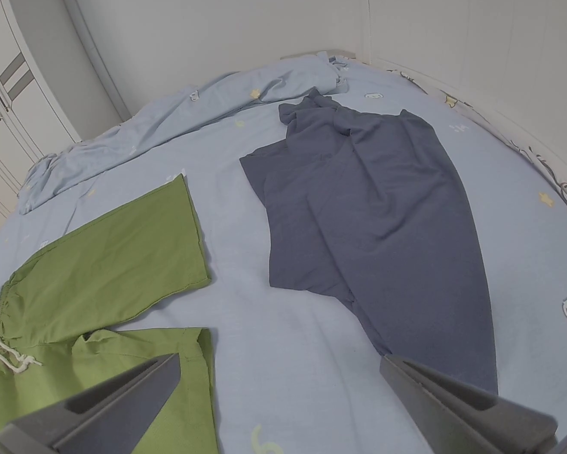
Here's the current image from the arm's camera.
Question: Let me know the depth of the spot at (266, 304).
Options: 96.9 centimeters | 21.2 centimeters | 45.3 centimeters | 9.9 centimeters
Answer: 21.2 centimeters

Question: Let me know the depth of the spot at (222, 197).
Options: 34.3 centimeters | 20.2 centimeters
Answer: 34.3 centimeters

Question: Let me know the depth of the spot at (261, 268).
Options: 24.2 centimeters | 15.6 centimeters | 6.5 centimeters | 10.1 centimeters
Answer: 24.2 centimeters

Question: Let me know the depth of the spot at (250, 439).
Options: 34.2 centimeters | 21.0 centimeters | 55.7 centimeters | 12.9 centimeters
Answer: 12.9 centimeters

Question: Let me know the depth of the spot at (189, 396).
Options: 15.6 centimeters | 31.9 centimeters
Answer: 15.6 centimeters

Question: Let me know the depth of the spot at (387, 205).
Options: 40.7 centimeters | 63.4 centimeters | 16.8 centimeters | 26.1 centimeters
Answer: 26.1 centimeters

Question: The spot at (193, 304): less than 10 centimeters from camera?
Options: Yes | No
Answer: No

